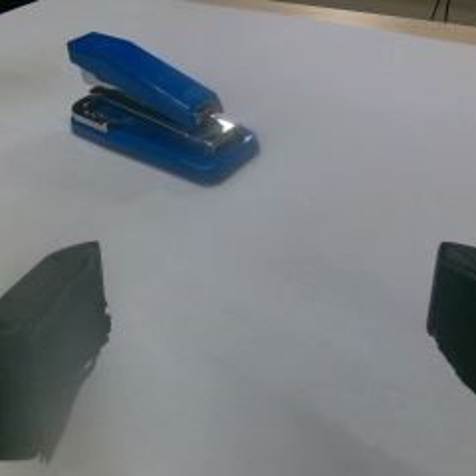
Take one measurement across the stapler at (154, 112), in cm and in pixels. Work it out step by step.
Real size: about 5.5 cm
Edges: (133, 155), (176, 70)
Apparent size = sqrt((176 - 133)^2 + (155 - 70)^2) = 95 px
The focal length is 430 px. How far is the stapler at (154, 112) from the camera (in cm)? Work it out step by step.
Distance from the camera = focal length * real size / apparent size = 430 * 5.5 / 95 = 24.9 cm
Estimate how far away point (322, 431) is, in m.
0.138
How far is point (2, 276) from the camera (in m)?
0.204
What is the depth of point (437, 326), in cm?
9.3
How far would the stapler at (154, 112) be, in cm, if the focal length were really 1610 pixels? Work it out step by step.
Distance from the camera = focal length * real size / apparent size = 1610 * 5.5 / 95 = 93.2 cm
